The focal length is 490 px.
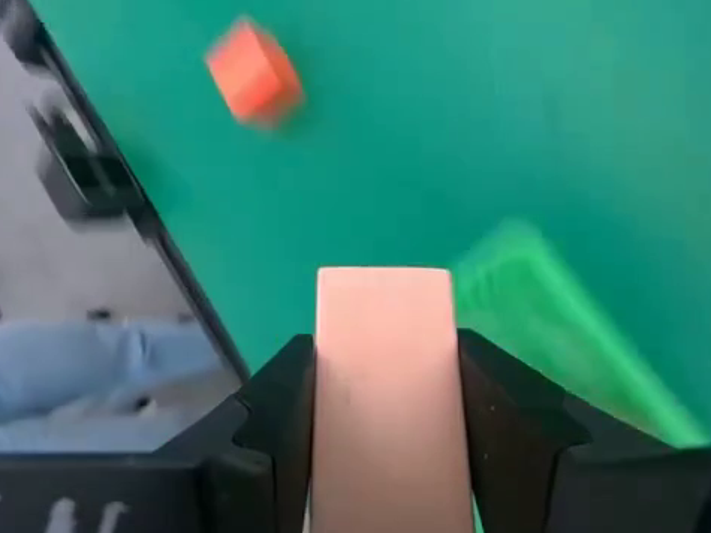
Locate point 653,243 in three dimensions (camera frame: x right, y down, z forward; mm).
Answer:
(123, -10, 206)

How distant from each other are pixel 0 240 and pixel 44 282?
28.2 centimetres

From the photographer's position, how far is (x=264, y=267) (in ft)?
0.951

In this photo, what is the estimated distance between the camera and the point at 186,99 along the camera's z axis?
11.93 inches

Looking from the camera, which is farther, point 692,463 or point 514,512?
point 514,512

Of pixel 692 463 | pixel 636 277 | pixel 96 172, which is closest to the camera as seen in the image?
pixel 692 463

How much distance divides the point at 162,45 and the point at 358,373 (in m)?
0.297

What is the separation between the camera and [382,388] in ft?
0.301

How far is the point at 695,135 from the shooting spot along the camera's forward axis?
0.644 ft

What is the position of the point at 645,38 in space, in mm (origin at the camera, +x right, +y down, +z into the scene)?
(116, -91, 200)

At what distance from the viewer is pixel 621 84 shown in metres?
0.205

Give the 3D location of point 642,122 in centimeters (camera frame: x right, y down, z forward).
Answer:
(11.7, -5.9, 20.3)

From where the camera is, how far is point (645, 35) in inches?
7.85

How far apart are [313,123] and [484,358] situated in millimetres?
206

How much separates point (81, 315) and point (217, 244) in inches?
55.56

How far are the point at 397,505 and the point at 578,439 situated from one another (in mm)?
37

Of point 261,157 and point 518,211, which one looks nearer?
point 518,211

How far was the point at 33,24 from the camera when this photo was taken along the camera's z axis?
13.92 inches

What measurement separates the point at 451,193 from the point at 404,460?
172mm

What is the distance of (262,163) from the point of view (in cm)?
28.4

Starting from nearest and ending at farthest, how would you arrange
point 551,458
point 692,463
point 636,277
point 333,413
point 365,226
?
point 692,463
point 551,458
point 333,413
point 636,277
point 365,226

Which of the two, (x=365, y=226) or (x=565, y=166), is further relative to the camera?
(x=365, y=226)

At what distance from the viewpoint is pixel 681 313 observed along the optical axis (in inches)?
8.06
